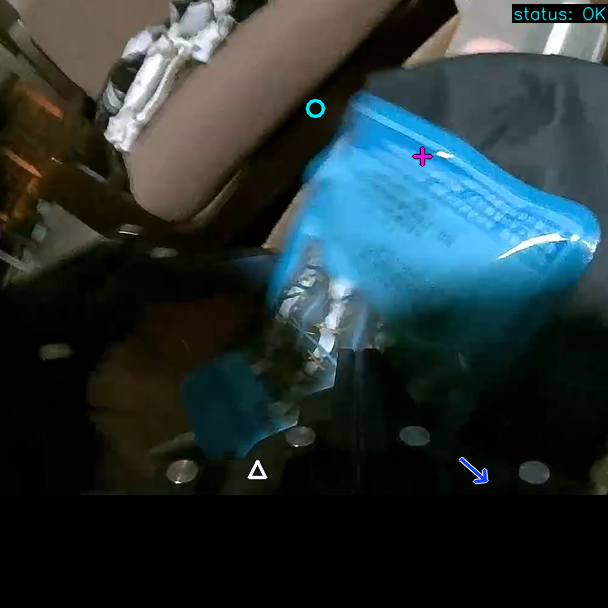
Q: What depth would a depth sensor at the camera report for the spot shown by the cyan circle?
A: roughly 696 mm
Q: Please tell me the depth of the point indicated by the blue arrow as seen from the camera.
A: roughly 59 mm
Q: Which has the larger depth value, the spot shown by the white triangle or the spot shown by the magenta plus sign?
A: the spot shown by the magenta plus sign
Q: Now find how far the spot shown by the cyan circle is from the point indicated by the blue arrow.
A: roughly 711 mm
